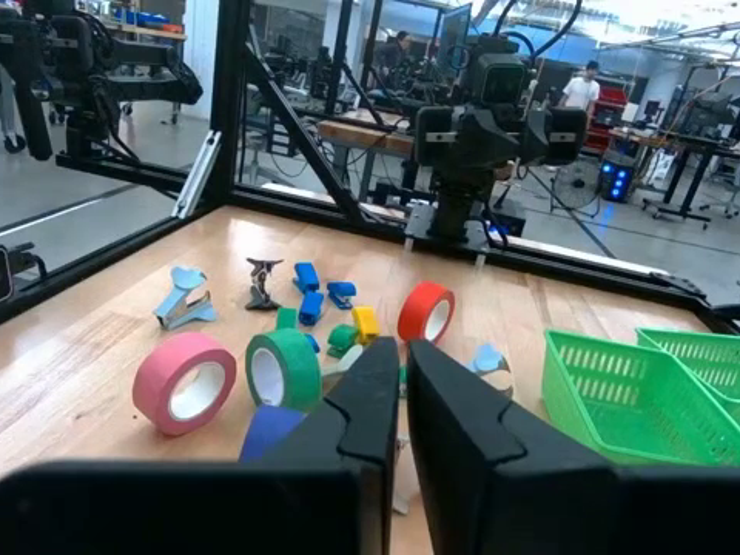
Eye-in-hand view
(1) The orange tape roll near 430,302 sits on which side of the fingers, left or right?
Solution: Right for the orange tape roll near 430,302.
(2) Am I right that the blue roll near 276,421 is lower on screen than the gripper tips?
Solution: Yes.
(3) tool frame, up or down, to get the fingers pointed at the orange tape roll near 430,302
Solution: The gripper should go down.
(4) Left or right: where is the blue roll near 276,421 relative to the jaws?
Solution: For the blue roll near 276,421, it's left.
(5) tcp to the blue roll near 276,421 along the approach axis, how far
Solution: About 12.3 cm.
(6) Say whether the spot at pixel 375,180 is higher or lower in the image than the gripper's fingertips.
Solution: In the image, the spot at pixel 375,180 appears higher than the gripper's fingertips.
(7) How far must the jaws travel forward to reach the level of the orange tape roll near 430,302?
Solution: Roughly 31.7 cm ahead of the tips.
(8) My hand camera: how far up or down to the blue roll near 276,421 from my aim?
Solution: Shift 10.7 cm down to line up.
